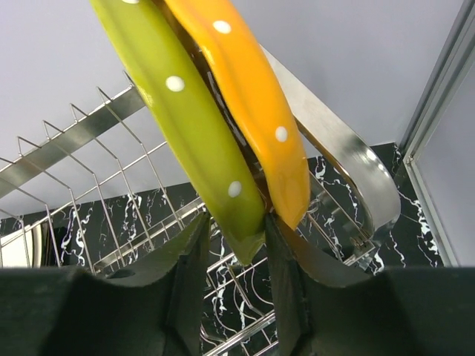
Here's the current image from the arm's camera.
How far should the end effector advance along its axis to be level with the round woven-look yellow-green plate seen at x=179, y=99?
0.008 m

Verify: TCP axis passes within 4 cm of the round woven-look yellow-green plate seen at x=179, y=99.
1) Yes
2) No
2

